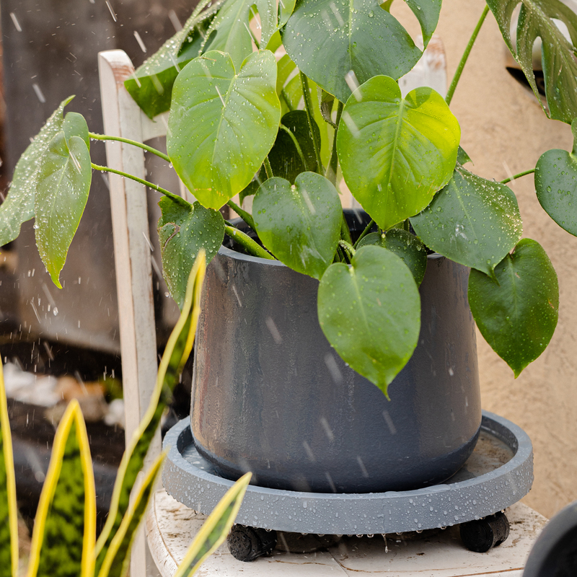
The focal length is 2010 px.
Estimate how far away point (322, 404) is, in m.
1.994
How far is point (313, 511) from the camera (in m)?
1.973
